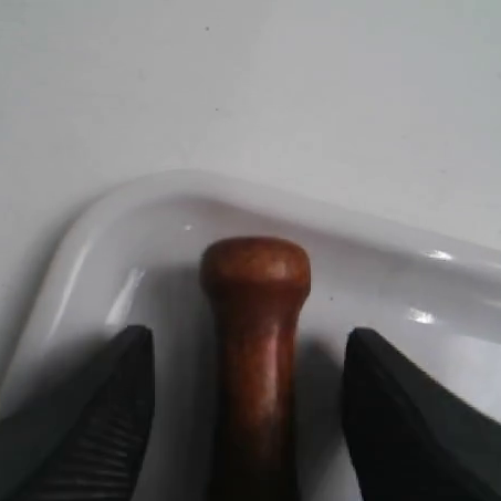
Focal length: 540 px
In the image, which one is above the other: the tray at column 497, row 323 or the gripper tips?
the tray at column 497, row 323
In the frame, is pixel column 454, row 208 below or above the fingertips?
above
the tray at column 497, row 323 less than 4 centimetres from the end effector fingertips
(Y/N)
N
